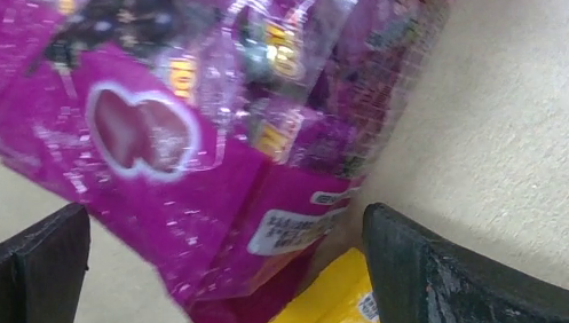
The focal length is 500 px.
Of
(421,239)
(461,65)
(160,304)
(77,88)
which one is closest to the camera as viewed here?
(421,239)

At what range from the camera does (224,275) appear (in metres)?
0.125

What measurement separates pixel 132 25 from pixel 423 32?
0.075 meters

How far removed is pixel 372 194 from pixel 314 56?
0.073 meters

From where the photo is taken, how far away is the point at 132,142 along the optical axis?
0.125 metres

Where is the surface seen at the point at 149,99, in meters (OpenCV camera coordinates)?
(-0.034, -0.016, 0.123)

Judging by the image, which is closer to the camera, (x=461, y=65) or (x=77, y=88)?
(x=77, y=88)

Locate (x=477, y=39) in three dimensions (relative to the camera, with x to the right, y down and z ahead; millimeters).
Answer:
(57, -37, 156)

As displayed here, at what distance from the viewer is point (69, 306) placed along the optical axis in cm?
12.3

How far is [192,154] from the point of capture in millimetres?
118

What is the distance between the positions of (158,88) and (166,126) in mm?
10

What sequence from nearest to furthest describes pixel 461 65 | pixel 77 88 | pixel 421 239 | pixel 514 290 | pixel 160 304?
pixel 514 290 → pixel 421 239 → pixel 77 88 → pixel 461 65 → pixel 160 304

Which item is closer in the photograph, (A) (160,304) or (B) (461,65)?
(B) (461,65)

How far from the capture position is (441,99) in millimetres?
161

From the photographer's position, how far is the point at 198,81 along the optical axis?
0.119 metres

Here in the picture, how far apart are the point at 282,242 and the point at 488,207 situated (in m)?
0.069

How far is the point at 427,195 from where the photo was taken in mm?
165

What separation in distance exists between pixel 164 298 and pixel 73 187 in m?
0.085

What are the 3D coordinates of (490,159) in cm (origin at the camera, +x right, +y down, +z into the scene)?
(6.2, 0.0, 15.7)

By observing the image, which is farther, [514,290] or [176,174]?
[176,174]

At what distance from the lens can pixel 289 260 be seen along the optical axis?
144 mm

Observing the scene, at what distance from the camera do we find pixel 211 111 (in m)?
0.117

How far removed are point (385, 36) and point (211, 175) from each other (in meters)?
0.052
